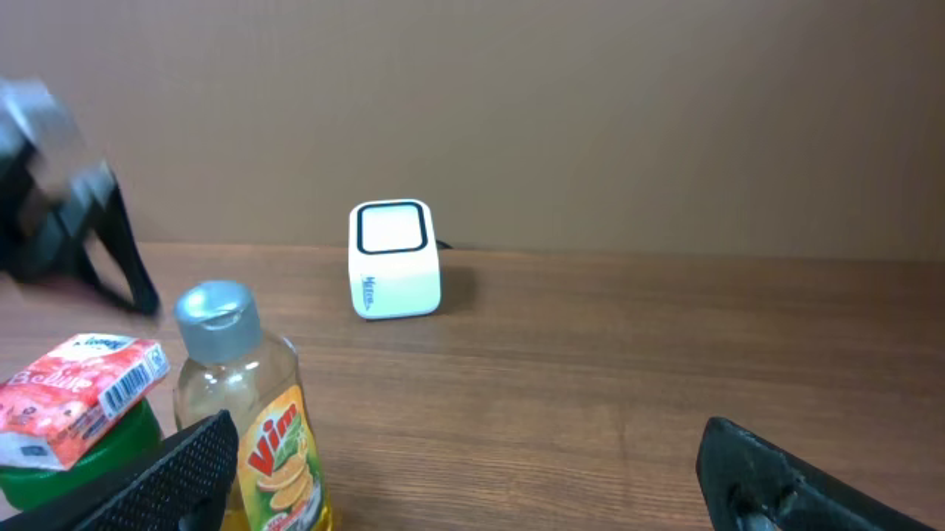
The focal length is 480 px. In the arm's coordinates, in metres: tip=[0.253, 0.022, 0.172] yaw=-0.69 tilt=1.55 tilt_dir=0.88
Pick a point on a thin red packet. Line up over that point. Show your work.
Thin red packet: at (67, 397)
Where the gripper would land: below the image
Gap right in the image ≈ -0.193 m
Gap up in the image ≈ 0.107 m
Image right, in the arm's axes = (cos(yaw), sin(yaw)) = (cos(-0.69), sin(-0.69)) = (0.771, -0.637)
Image up, in the arm's axes = (-sin(yaw), cos(yaw)) = (0.637, 0.771)
Move = gap right × image right + gap up × image up = -0.193 × (0.771, -0.637) + 0.107 × (0.637, 0.771) = (-0.081, 0.205) m
New position = tip + move = (0.253, 0.022) + (-0.081, 0.205) = (0.172, 0.227) m
Length of the move = √((-0.081)² + 0.205²) = 0.220 m
Lined up already (within 0.02 m)? 0.220 ≥ 0.02, so no
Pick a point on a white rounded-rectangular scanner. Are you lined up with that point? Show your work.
White rounded-rectangular scanner: at (392, 241)
Where the gripper would land: below the image
Gap right in the image ≈ -0.082 m
Gap up in the image ≈ 0.390 m
Image right, in the arm's axes = (cos(yaw), sin(yaw)) = (cos(-0.69), sin(-0.69)) = (0.771, -0.637)
Image up, in the arm's axes = (-sin(yaw), cos(yaw)) = (0.637, 0.771)
Move = gap right × image right + gap up × image up = -0.082 × (0.771, -0.637) + 0.390 × (0.637, 0.771) = (0.185, 0.353) m
New position = tip + move = (0.253, 0.022) + (0.185, 0.353) = (0.438, 0.375) m
Length of the move = √(0.185² + 0.353²) = 0.399 m
Lined up (within 0.02 m)? 0.399 ≥ 0.02, so no
